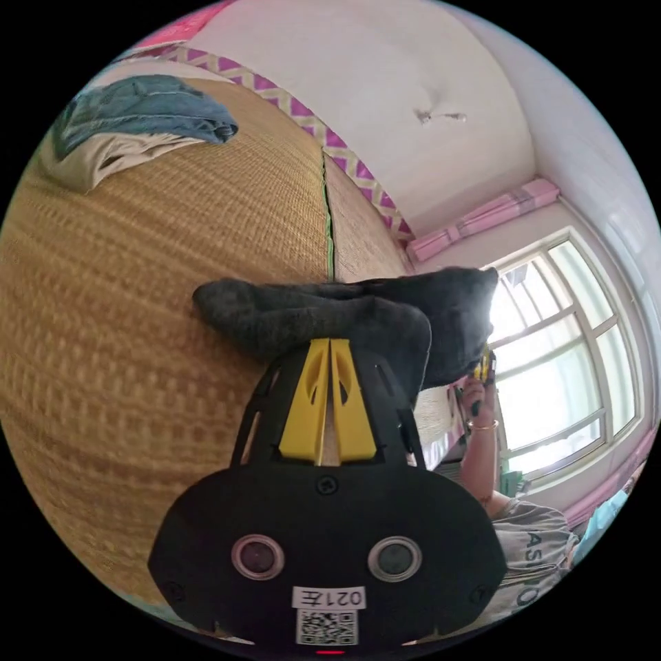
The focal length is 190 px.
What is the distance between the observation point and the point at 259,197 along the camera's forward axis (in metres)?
0.397

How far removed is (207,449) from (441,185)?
3500 mm

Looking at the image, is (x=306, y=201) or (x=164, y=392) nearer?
(x=164, y=392)

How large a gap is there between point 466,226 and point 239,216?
3311mm

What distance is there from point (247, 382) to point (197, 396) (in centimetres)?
7.0

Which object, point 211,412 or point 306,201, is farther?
point 306,201

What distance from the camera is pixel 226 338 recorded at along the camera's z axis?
0.234m

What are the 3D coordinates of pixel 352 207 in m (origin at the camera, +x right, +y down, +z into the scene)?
(0.145, -0.940, 1.238)

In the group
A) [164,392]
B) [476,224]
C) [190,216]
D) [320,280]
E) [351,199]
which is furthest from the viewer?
[476,224]

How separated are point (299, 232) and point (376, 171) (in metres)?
2.567

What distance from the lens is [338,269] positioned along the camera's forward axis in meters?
0.585

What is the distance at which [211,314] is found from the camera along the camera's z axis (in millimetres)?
211

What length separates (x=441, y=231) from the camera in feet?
8.282

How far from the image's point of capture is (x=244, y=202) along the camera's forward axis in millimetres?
347

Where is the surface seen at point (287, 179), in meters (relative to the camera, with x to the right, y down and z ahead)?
(-0.165, -0.572, 0.561)

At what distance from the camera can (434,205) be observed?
2384 mm

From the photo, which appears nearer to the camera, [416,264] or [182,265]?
[182,265]

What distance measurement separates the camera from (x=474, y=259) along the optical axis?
231.1 cm

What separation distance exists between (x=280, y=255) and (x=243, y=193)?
19.4 cm

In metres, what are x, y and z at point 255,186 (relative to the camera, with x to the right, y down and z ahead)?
(-0.205, -0.394, 0.398)

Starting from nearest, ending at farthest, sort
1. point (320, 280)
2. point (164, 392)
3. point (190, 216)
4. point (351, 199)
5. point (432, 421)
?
1. point (164, 392)
2. point (190, 216)
3. point (320, 280)
4. point (432, 421)
5. point (351, 199)

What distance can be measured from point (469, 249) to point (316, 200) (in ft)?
9.420

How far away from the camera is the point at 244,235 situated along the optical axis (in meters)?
0.320
